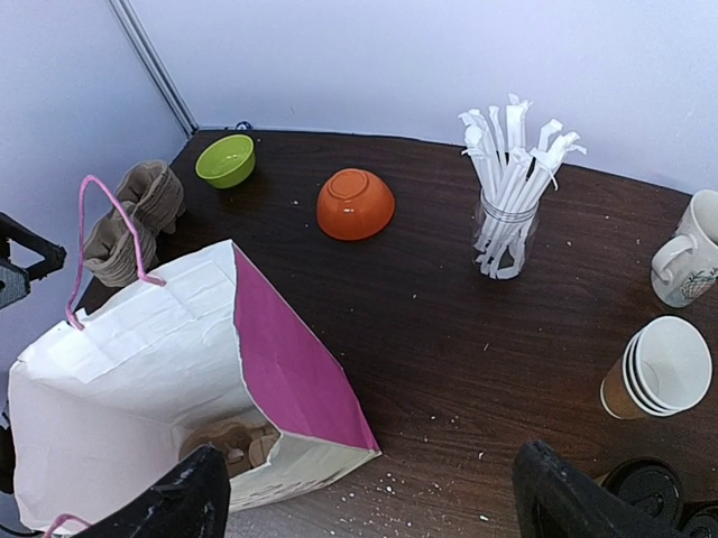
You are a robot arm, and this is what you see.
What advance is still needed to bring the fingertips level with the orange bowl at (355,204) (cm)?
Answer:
43.4
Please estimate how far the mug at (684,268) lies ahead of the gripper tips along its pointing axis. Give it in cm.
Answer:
23.9
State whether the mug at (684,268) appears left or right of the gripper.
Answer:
right
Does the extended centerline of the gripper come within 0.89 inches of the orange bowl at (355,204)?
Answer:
no
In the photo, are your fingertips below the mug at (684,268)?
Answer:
yes
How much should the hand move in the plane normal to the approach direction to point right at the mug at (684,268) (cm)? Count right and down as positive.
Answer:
36.7, 4.6
